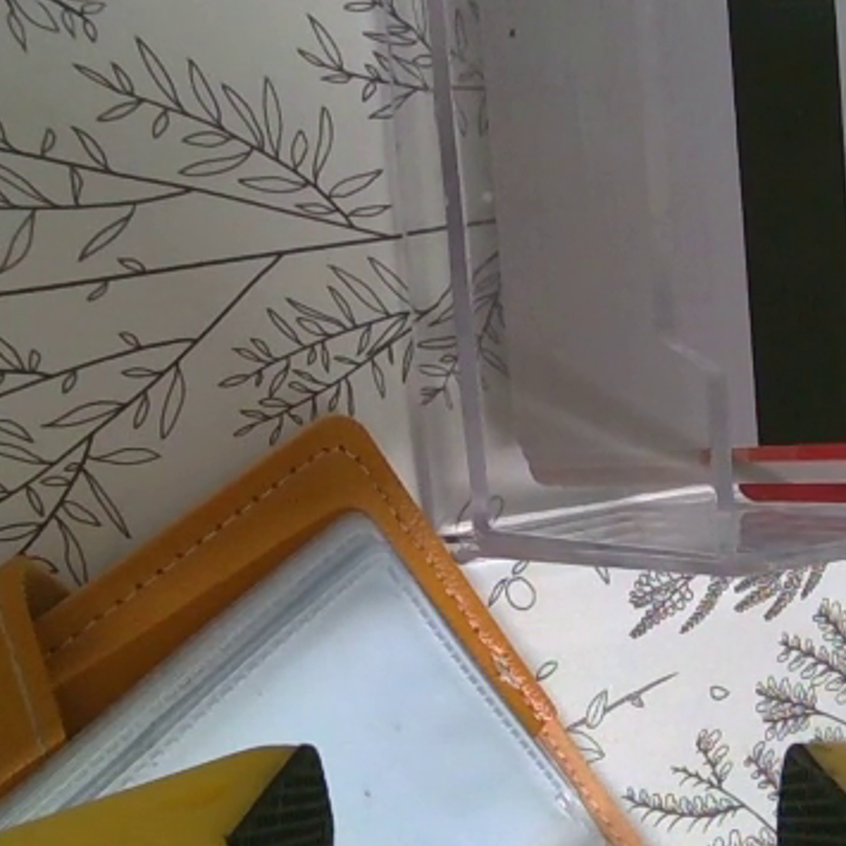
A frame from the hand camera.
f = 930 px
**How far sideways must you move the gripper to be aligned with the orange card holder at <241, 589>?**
Approximately 3.9 centimetres to the left.

